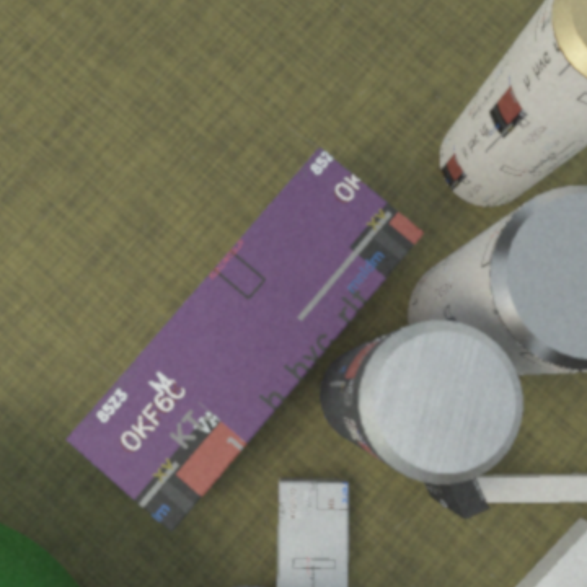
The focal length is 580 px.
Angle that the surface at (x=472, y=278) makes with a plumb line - 0°
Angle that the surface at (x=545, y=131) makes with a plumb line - 0°
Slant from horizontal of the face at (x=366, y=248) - 0°
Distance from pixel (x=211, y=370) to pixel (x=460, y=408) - 4 inches
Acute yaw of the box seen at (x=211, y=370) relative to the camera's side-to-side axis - 50°
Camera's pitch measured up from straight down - 10°
